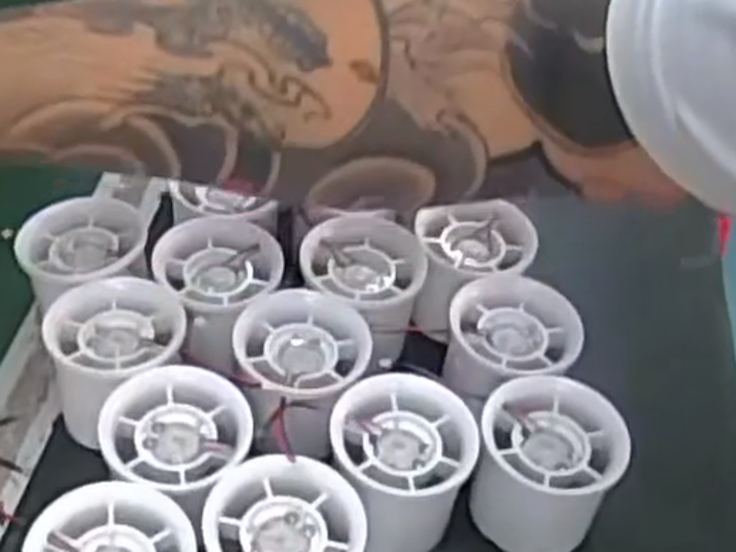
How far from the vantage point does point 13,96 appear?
34.3cm

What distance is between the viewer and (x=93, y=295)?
1.417 feet

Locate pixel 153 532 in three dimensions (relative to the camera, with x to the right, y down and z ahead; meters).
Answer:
(-0.075, 0.090, 0.361)

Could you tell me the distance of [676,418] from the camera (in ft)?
1.563

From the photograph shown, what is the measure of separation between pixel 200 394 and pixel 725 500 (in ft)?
0.768

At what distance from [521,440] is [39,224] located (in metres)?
0.231

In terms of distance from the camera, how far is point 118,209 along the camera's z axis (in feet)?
1.549

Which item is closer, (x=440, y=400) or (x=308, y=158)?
(x=308, y=158)

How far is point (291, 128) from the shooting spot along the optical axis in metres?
0.360

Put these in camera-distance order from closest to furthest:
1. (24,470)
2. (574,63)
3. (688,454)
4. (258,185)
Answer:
1. (574,63)
2. (258,185)
3. (24,470)
4. (688,454)

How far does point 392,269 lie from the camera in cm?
47.3

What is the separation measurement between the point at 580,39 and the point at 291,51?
0.317 feet

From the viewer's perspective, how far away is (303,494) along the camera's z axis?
380 mm

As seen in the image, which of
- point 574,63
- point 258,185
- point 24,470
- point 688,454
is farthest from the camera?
point 688,454

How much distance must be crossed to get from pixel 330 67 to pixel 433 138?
4.5cm

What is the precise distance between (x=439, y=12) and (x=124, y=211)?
192 mm

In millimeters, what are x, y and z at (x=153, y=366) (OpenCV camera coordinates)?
(-85, 36, 405)

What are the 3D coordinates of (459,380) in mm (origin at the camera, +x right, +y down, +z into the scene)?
(38, 43, 432)

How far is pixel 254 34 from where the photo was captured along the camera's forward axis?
352 millimetres

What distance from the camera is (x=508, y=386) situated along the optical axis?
41.9 cm

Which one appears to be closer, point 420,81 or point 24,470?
point 420,81

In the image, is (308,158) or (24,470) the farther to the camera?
(24,470)

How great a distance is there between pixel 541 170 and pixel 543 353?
0.098 m
